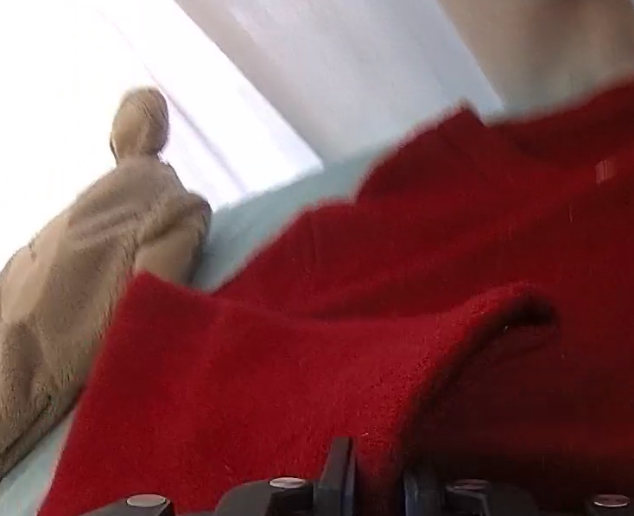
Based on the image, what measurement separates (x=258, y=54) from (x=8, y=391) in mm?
334

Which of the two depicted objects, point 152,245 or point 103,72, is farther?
point 103,72

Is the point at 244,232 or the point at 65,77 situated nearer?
the point at 244,232

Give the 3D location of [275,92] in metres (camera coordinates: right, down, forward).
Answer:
(-0.035, -0.134, 0.514)

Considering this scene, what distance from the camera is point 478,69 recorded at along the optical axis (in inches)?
15.74

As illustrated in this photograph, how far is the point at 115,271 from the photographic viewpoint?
1.543ft

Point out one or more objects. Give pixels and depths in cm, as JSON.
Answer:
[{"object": "plush toy", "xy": [66, 306], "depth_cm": 47.4}]

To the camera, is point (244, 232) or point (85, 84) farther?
point (85, 84)

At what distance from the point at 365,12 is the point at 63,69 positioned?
343 millimetres

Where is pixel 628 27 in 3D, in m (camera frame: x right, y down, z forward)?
(0.166, -0.130, 0.311)

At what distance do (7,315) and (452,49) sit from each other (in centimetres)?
39.3

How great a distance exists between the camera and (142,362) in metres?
0.198

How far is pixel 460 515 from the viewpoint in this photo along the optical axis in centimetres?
9.3

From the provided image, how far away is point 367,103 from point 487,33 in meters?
0.130

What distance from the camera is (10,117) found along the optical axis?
0.617 m

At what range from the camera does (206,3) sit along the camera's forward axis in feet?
1.534

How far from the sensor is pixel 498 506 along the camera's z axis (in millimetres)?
86

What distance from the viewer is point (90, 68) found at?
60.0cm
